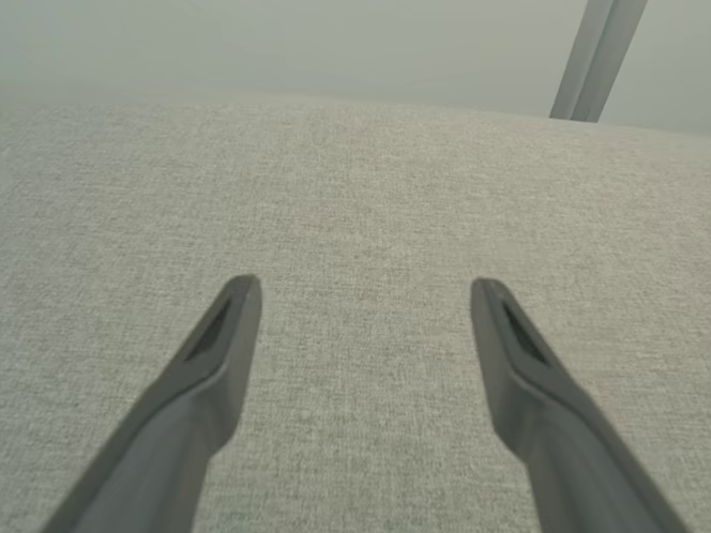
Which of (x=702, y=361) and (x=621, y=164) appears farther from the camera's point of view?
(x=621, y=164)

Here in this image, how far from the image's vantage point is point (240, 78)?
2.270 ft

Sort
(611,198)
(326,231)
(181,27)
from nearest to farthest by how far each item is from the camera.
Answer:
(326,231) → (611,198) → (181,27)

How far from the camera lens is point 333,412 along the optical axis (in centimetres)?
17.9

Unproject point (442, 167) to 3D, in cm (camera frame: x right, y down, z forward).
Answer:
(5.2, -5.9, 31.0)

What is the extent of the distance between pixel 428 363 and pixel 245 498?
0.081m

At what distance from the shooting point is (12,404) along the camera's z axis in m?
0.171

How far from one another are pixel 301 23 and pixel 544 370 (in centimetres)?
66.0

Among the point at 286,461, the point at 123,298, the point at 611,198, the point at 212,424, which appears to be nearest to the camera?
the point at 212,424

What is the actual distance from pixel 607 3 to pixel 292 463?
68.4cm

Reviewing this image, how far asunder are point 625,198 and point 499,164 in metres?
0.074

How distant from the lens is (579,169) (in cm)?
32.9

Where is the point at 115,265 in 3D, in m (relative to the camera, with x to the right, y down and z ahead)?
(-0.104, 0.000, 0.222)

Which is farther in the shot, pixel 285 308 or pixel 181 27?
pixel 181 27

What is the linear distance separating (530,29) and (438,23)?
0.115 metres

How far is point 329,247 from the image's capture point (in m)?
0.242

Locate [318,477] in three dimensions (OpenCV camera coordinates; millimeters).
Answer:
(-12, 66, 162)

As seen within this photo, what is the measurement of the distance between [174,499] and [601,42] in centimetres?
74.7

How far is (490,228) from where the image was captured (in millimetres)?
265

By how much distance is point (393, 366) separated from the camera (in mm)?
195

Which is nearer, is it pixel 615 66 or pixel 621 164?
pixel 621 164

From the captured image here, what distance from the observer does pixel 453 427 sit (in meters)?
0.179

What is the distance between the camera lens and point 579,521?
6.6cm
